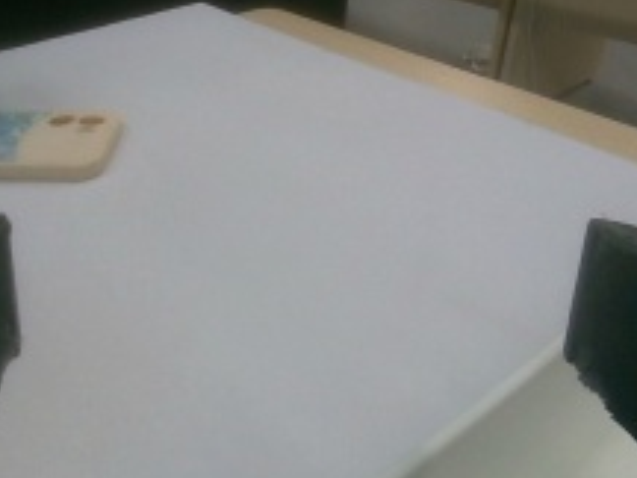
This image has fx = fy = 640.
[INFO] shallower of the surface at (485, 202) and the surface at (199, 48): The surface at (485, 202)
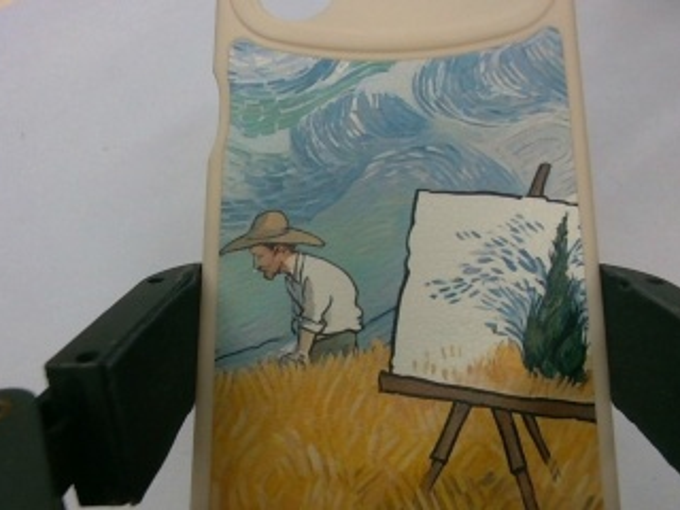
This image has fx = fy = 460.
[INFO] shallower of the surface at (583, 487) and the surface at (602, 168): The surface at (583, 487)
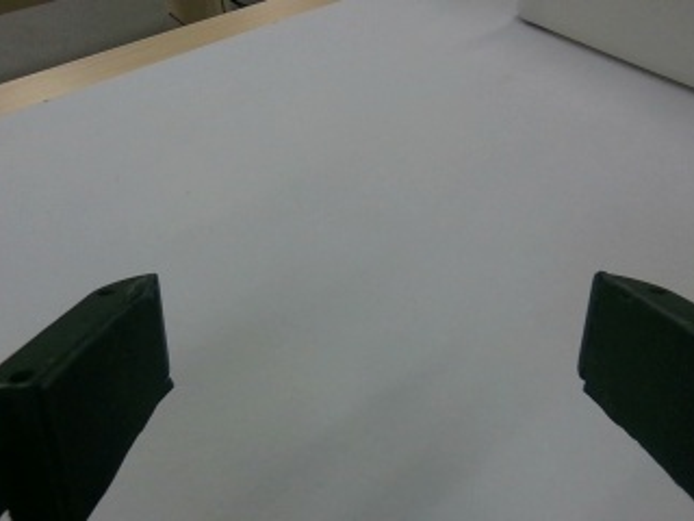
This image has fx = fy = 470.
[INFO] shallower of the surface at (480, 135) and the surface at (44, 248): The surface at (44, 248)
